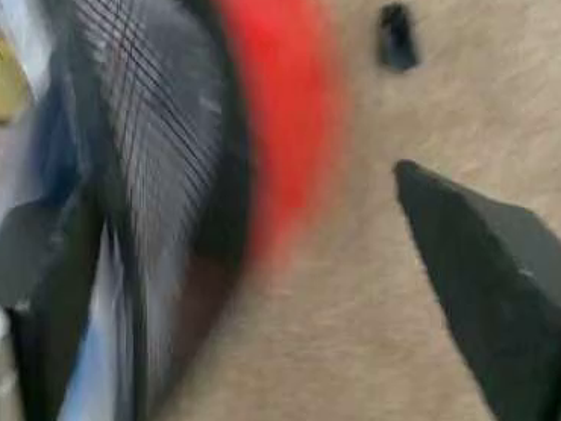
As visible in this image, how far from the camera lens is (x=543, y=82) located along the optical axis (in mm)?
442

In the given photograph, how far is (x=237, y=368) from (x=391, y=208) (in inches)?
6.75

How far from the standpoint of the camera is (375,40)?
48.0cm

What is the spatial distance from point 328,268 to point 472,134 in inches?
5.82

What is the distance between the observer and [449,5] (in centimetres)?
47.2

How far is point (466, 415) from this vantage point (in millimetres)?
402

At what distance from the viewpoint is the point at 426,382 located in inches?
16.21

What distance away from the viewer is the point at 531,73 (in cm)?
44.5

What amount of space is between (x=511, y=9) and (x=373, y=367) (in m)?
0.26

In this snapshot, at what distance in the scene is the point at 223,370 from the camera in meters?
0.45

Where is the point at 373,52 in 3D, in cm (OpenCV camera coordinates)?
(8.5, -11.2, 47.8)

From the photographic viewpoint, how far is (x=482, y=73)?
453 millimetres

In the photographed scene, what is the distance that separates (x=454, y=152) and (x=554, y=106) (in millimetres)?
80

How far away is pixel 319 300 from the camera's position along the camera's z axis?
1.447ft

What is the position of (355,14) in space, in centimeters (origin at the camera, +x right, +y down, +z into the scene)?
(7.0, -14.3, 49.0)

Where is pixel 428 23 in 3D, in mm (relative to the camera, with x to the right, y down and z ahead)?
(133, -129, 473)

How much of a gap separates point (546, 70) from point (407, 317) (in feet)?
0.64

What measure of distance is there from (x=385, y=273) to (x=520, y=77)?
0.17 meters
